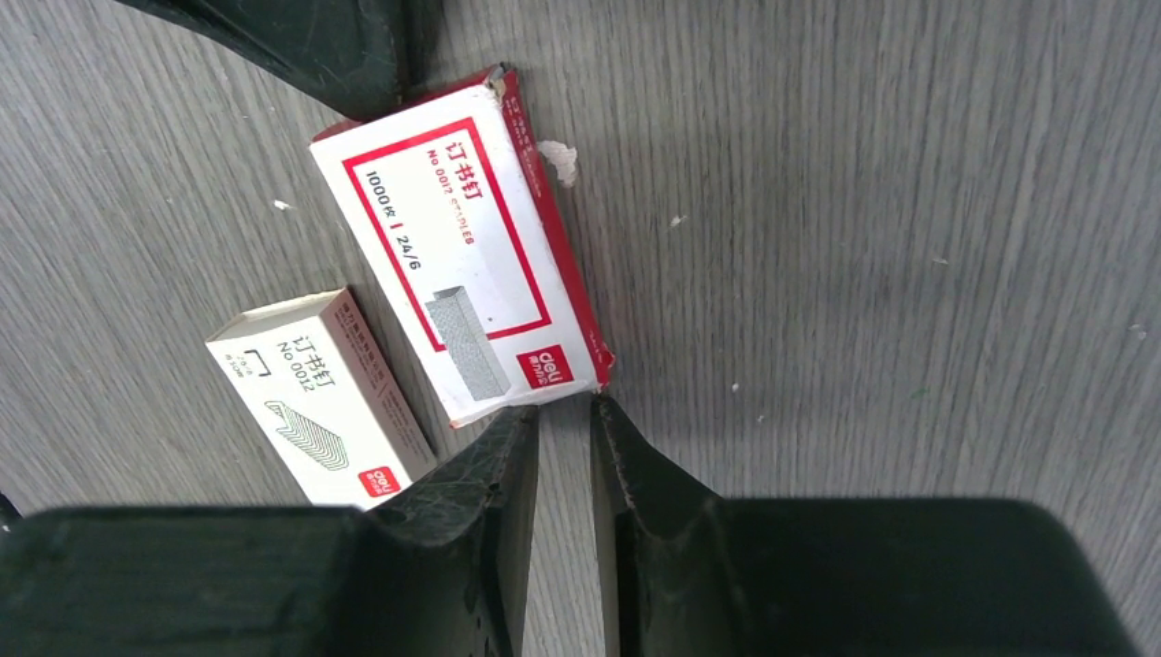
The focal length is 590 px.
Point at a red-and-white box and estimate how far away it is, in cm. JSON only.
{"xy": [433, 171], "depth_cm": 10.7}
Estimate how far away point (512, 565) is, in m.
0.094
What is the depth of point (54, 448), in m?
0.175
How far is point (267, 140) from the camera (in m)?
0.123
